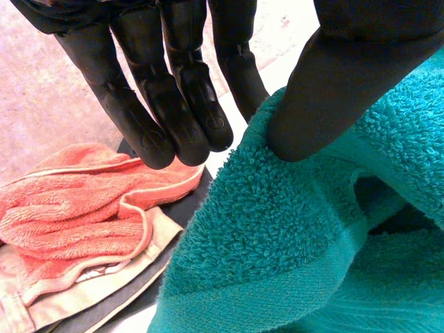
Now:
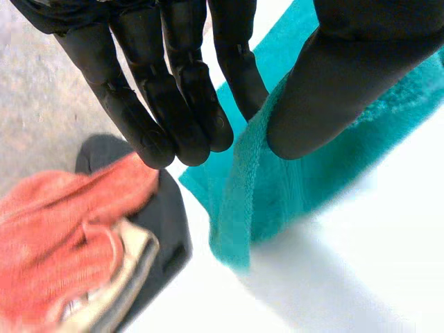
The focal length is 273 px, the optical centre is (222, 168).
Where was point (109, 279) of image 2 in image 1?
[130, 259]
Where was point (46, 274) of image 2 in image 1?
[75, 234]
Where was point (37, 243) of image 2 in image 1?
[77, 202]
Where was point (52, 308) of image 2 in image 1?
[71, 268]
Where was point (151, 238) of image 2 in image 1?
[180, 232]
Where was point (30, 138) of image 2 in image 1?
[88, 108]
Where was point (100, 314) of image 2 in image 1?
[112, 290]
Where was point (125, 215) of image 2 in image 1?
[161, 203]
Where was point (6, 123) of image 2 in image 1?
[73, 89]
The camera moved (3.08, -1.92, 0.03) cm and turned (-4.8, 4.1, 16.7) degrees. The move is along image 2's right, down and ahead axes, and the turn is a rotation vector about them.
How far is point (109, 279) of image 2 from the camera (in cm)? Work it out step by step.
Match in image 1: (130, 259)
Lens distortion: small
Without the rotation = (130, 259) rotated by (4.8, -4.1, -16.7) degrees = (138, 261)
Shift in x = 138 - 109 = 29 px
Pixels from centre = 138 - 222 = -84 px
Depth = (focal length * move right - pixels from centre * move ahead) / shift = (273 * 3.08 - (-84) * 0.03) / 29 = (840.84 - (-2.52)) / 29 = 843.36 / 29 = 29.1 cm
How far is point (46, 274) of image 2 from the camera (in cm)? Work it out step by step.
Match in image 1: (75, 234)
Lens distortion: small
Without the rotation = (75, 234) rotated by (4.8, -4.1, -16.7) degrees = (76, 255)
Shift in x = 76 - 46 = 30 px
Pixels from centre = 76 - 222 = -146 px
Depth = (focal length * move right - pixels from centre * move ahead) / shift = (273 * 3.08 - (-146) * 0.03) / 30 = (840.84 - (-4.38)) / 30 = 845.22 / 30 = 28.2 cm
